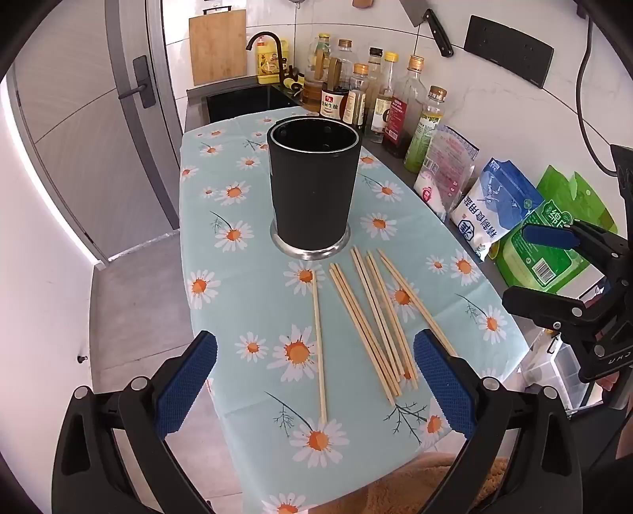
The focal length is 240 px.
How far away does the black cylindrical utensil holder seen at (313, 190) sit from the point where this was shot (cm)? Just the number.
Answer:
25.3
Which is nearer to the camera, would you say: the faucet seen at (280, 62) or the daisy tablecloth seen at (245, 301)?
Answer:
daisy tablecloth
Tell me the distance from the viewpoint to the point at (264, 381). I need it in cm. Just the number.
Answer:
24.6
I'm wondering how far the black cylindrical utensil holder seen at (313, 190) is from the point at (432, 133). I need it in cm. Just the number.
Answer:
29.6
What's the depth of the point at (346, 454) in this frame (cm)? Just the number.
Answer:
20.2
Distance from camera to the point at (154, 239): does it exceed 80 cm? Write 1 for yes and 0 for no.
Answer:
1
